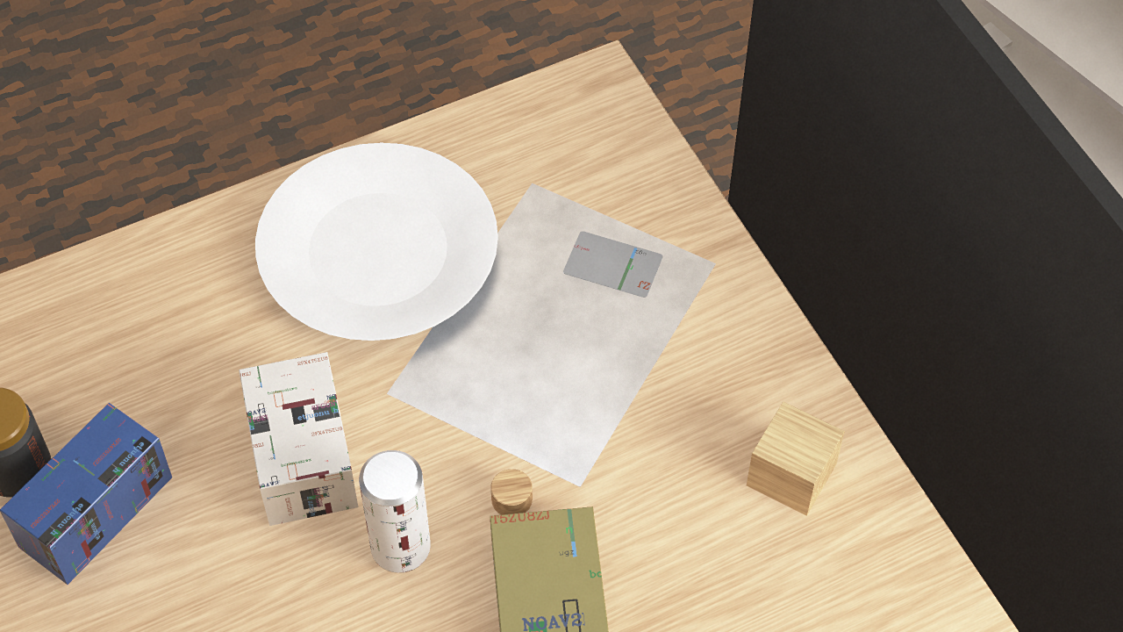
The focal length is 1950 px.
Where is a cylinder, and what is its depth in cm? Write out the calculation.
Pixel: (511, 491)
Endpoints: (511, 469), (511, 513)
Size in pixels = 513 - 469 = 44 px
Physical size ~ 4.1 cm
Depth = focal length * physical size / size in pixels = 1950 * 4.1 / 44 = 181.7 cm
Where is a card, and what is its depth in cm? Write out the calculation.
Pixel: (612, 264)
Endpoints: (572, 252), (654, 276)
Size in pixels = sqrt((654 - 572)**2 + (276 - 252)**2) = 85 px
Physical size ~ 8.4 cm
Depth = focal length * physical size / size in pixels = 1950 * 8.4 / 85 = 192.7 cm
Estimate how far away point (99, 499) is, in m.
1.677
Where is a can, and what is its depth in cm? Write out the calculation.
Pixel: (395, 511)
Endpoints: (365, 516), (426, 506)
Size in pixels = sqrt((426 - 365)**2 + (516 - 506)**2) = 62 px
Physical size ~ 5.1 cm
Depth = focal length * physical size / size in pixels = 1950 * 5.1 / 62 = 160.4 cm
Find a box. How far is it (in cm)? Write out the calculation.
Pixel: (297, 439)
Endpoints: (282, 361), (313, 516)
Size in pixels = sqrt((313 - 282)**2 + (516 - 361)**2) = 158 px
Physical size ~ 14.2 cm
Depth = focal length * physical size / size in pixels = 1950 * 14.2 / 158 = 175.3 cm
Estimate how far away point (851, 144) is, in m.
2.047
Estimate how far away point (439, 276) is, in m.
1.886
